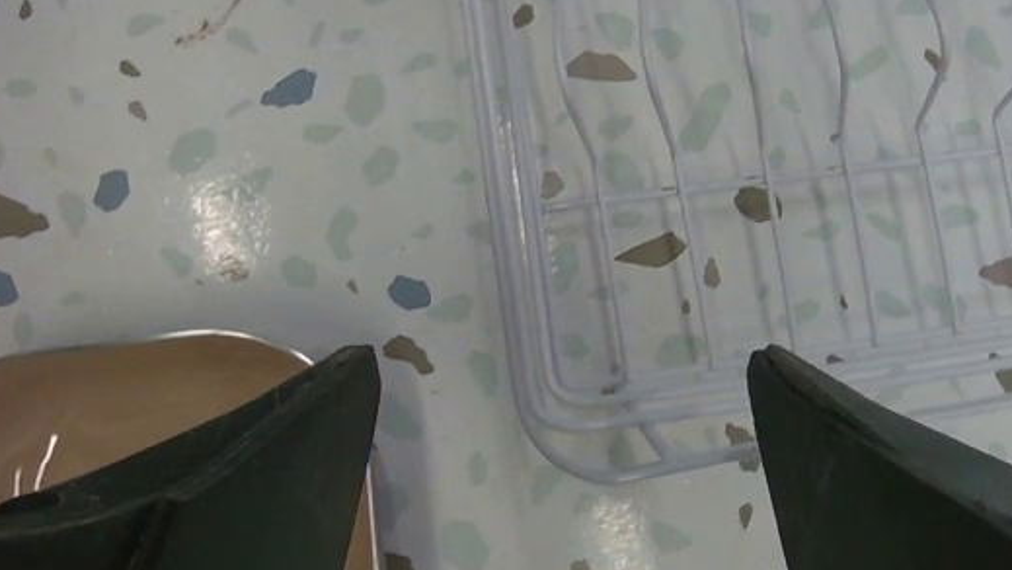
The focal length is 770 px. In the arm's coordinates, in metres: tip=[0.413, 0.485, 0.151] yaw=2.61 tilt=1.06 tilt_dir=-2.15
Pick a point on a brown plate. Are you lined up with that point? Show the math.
Brown plate: at (20, 424)
Going straight down, the gripper lands at: (532, 386)
Gap right in the picture ≈ -0.172 m
Gap up in the picture ≈ -0.013 m
Picture right, in the arm's axes = (cos(yaw), sin(yaw)) = (cos(2.61), sin(2.61)) = (-0.862, 0.507)
Picture up, in the arm's axes = (-sin(yaw), cos(yaw)) = (-0.507, -0.862)
Move = gap right × picture right + gap up × picture up = -0.172 × (-0.862, 0.507) + (-0.013) × (-0.507, -0.862) = (0.155, -0.076) m
New position = tip + move = (0.413, 0.485) + (0.155, -0.076) = (0.568, 0.409) m
Distance to move = √(0.155² + (-0.076)²) = 0.173 m
Lined up (within 0.02 m)? 0.173 ≥ 0.02, so no
